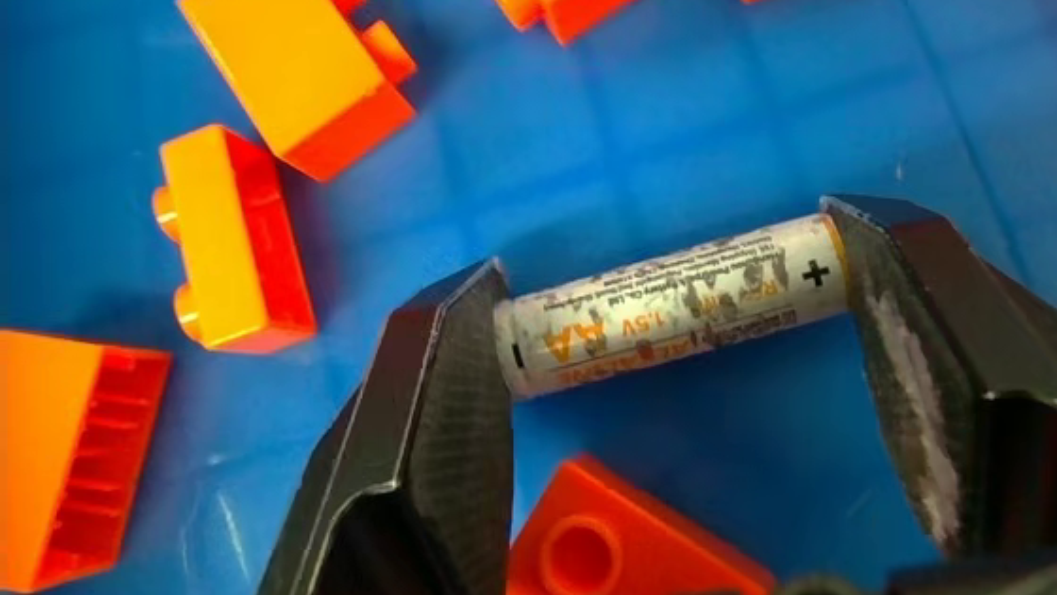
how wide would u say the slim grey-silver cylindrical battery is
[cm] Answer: 1.3 centimetres.
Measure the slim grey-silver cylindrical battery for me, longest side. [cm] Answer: 4.6 centimetres.
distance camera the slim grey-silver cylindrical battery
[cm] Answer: 9.6 centimetres.
